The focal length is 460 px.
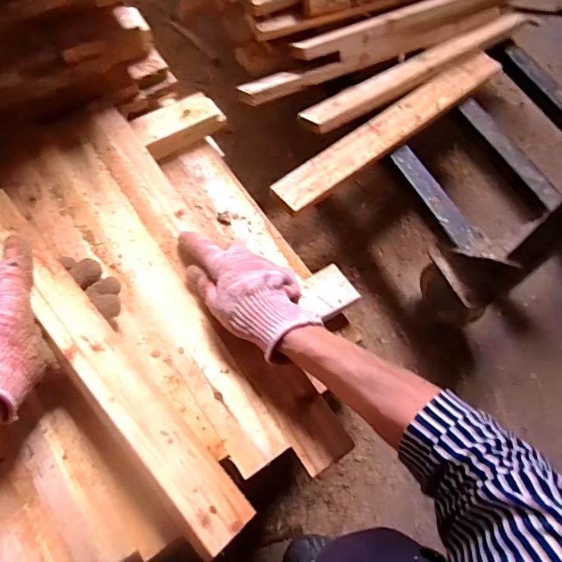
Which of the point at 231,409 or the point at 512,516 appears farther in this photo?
the point at 231,409

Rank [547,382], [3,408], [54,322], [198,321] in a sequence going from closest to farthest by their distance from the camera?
[3,408] < [54,322] < [198,321] < [547,382]

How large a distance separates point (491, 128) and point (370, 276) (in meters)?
0.31

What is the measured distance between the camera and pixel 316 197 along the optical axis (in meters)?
0.64

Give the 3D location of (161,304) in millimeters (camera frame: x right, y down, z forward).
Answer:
(-126, 24, 483)

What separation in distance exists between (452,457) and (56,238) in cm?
45.8

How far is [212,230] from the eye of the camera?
62.1 centimetres

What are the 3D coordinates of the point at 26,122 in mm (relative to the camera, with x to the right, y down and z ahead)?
(-333, -207, 597)

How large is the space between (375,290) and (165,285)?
0.42 meters

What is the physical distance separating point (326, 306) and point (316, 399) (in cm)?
12.2

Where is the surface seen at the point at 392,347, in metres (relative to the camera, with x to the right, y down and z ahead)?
(0.185, 0.110, 0.758)

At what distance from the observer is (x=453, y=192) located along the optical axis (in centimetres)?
92.3

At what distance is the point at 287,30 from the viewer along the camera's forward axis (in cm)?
71.9

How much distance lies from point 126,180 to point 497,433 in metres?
0.47

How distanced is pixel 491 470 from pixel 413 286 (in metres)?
0.51

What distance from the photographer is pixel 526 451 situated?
0.33 meters

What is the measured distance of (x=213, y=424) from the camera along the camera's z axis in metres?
0.43

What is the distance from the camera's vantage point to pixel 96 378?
397mm

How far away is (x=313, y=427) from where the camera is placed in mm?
436

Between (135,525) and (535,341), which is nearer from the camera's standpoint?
(135,525)

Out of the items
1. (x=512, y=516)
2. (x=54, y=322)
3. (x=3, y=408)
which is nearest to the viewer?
(x=512, y=516)

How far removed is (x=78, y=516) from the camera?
39.5 centimetres

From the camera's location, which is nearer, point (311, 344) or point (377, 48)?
point (311, 344)
